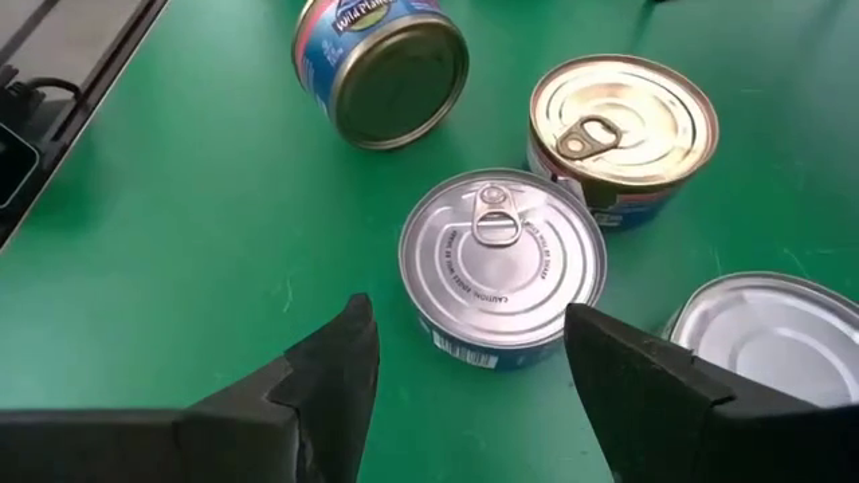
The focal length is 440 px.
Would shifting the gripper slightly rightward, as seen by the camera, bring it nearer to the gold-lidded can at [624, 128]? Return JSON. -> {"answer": "yes"}
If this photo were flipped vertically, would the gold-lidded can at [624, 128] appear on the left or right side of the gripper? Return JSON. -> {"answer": "right"}
